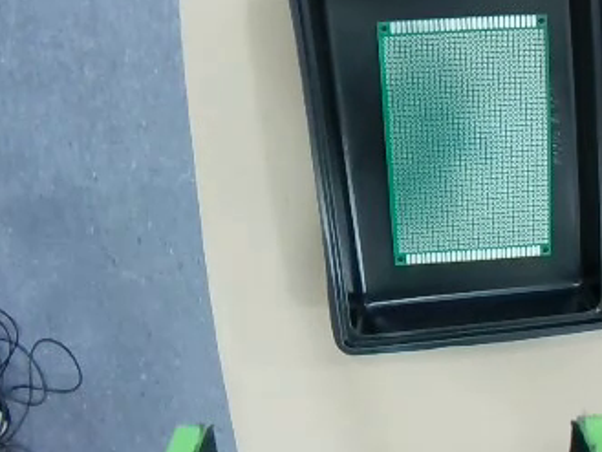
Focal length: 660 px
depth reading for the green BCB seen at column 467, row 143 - 304 mm
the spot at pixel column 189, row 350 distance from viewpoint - 1384 mm
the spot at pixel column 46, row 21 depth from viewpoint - 1213 mm
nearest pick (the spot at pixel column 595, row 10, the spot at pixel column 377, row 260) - The spot at pixel column 595, row 10
